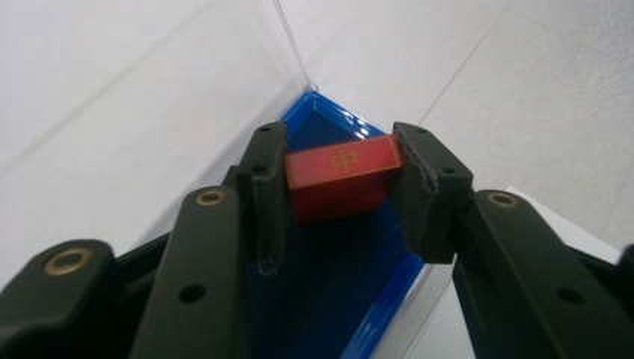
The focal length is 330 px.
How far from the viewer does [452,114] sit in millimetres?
165

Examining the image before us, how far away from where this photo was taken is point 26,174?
151 millimetres

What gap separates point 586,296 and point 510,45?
17.6 cm

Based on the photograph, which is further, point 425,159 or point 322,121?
point 322,121

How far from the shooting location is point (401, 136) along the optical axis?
0.102 metres

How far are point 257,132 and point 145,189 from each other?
7.8 centimetres

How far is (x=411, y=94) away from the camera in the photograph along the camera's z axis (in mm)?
170

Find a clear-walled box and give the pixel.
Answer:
(329, 292)

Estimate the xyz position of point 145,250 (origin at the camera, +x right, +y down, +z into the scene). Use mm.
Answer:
(-39, 16, 74)

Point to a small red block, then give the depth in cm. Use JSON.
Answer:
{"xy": [340, 175], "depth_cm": 9.8}

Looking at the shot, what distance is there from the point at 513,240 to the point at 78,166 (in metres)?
0.177

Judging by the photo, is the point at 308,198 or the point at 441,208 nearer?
the point at 441,208

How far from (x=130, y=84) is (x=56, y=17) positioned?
0.245 feet

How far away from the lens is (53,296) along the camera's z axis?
0.051 meters

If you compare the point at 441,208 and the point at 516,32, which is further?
the point at 516,32

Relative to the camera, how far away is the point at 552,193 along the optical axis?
0.484 feet

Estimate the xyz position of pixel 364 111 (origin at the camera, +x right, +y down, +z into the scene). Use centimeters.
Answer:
(2.4, -3.5, 16.6)

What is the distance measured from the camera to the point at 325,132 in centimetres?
14.4

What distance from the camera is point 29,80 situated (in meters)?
0.172
